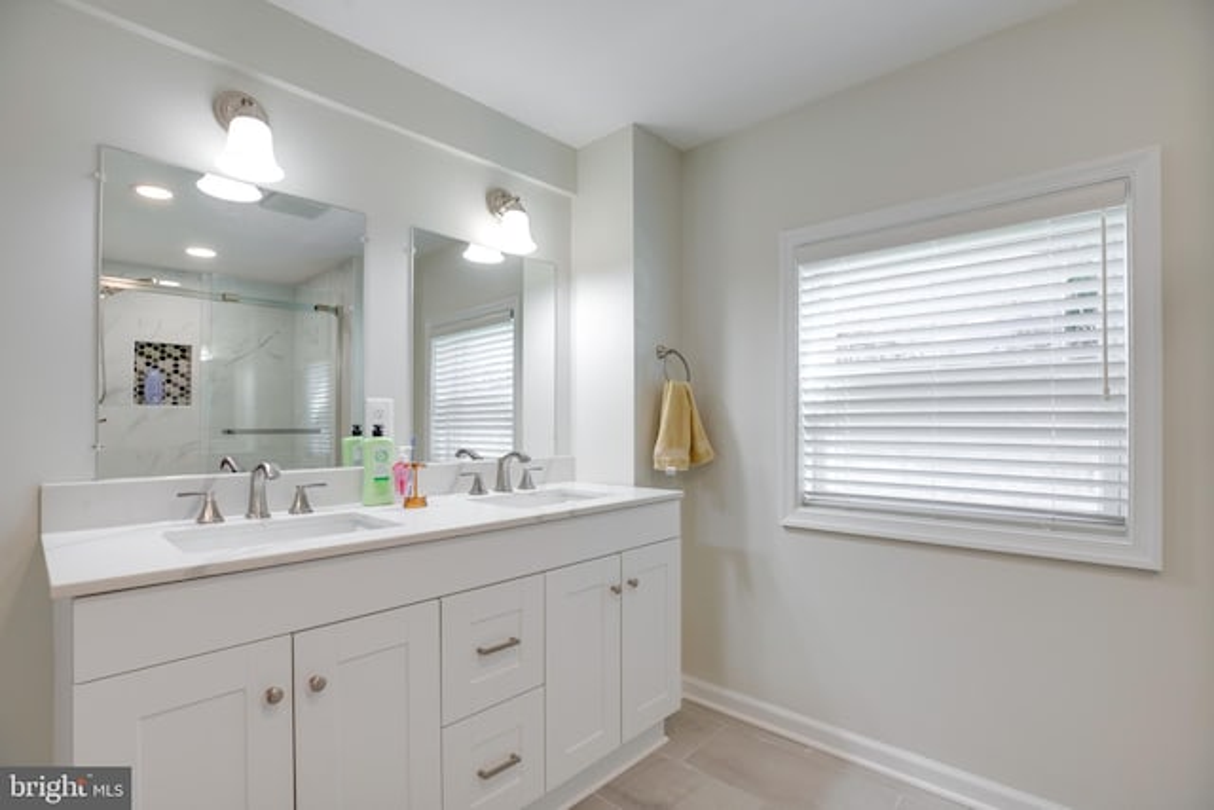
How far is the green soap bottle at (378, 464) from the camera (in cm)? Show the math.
Opposite edges: (378, 424), (378, 505)
Real size ≈ 26.2 cm
Size in pixels = 505 − 424 = 81 px
Focal length ≈ 580 px
Depth = focal length × real size / size in pixels = 580 × 26.2 / 81 = 187.6 cm
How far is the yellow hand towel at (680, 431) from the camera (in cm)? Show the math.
Opposite edges: (688, 382), (675, 473)
Real size ≈ 37.9 cm
Size in pixels = √((688 − 675)² + (473 − 382)²) = 92 px
Depth = focal length × real size / size in pixels = 580 × 37.9 / 92 = 238.9 cm
